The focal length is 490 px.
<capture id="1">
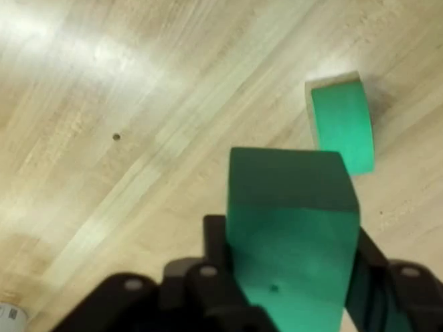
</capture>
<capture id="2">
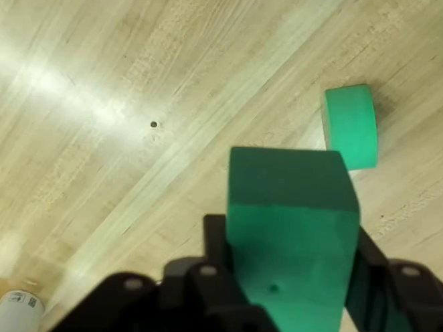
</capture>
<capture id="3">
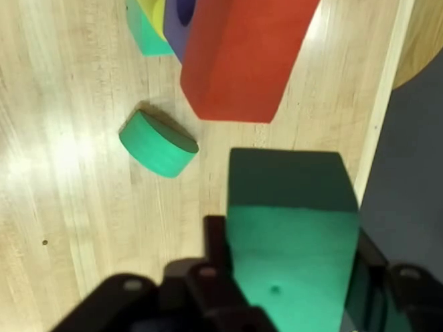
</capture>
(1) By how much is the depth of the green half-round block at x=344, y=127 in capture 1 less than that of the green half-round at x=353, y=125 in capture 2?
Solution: 0.062 m.
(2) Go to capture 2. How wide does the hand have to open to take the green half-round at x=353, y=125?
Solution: Approximately 0.043 m.
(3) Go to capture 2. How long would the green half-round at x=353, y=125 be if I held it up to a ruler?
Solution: Approximately 0.073 m.
